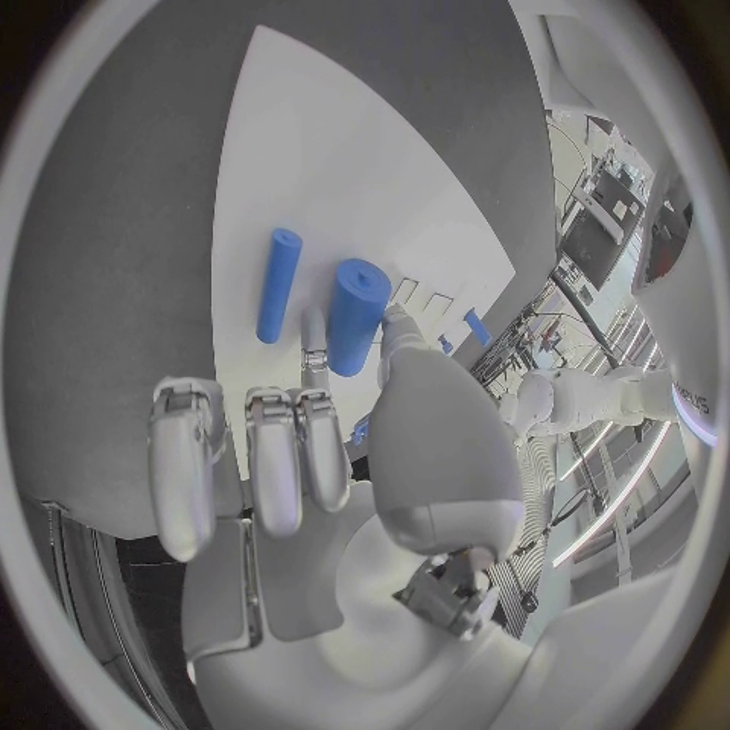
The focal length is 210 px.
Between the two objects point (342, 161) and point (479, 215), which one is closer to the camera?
point (342, 161)

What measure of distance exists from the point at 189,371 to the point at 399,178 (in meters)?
0.162

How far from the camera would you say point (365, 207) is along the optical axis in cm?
9.8

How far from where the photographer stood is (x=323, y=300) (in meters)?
0.127

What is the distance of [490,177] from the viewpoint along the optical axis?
12.1cm

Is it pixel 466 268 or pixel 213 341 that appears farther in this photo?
pixel 466 268

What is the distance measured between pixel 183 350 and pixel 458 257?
8.83 inches

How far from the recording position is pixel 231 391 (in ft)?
0.451

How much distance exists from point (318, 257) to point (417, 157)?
0.237 ft

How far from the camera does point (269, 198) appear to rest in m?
0.073

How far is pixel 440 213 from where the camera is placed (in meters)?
0.124

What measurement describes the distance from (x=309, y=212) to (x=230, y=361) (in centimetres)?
9.0

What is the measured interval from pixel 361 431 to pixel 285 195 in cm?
32.3

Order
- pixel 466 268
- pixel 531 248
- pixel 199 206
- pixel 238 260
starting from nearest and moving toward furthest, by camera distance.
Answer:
pixel 199 206 → pixel 238 260 → pixel 466 268 → pixel 531 248

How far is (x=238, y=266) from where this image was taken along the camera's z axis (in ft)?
0.281

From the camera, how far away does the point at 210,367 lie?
11.9 centimetres

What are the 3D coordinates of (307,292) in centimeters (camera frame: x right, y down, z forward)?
(-3.0, -3.4, 11.8)

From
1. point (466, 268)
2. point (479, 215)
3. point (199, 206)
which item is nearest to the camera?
point (199, 206)

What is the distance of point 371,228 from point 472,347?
0.439 m

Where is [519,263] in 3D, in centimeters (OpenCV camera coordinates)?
(27.1, -13.5, 26.7)

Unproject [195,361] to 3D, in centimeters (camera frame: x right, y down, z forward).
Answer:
(-10.6, -0.2, 10.9)

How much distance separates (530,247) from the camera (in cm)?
24.7

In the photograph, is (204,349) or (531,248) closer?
(204,349)
